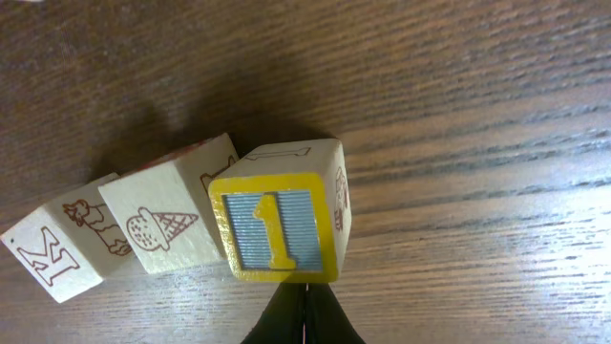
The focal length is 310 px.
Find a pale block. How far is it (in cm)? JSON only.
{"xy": [279, 195], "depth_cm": 7.2}
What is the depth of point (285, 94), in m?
0.10
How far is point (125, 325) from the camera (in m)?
0.16
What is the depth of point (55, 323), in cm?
17.1
